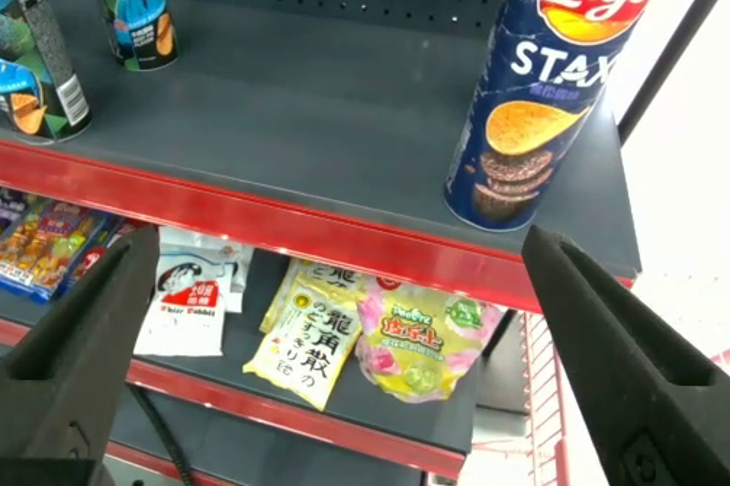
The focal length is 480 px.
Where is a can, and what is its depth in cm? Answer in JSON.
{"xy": [559, 35], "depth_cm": 22.6}
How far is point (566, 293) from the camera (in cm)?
10.7
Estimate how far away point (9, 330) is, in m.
0.79
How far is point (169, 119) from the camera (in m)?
0.42
